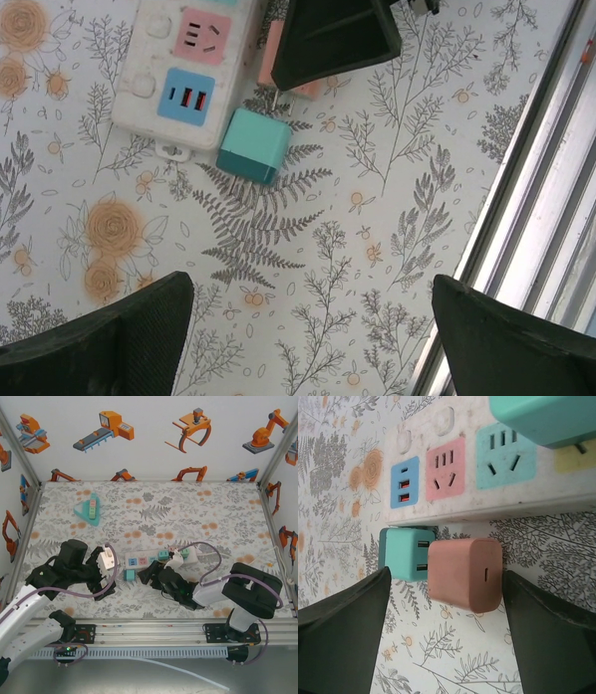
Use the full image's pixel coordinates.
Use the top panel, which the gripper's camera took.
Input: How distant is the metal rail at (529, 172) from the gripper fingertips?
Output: 0.220 metres
